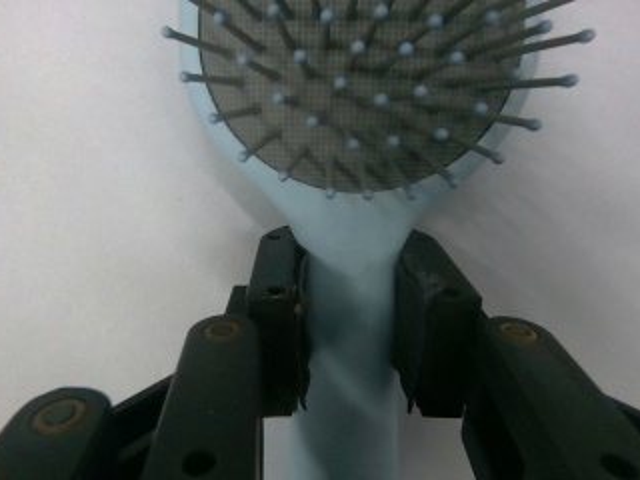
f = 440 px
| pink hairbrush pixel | not in frame |
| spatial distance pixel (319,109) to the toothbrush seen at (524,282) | not found |
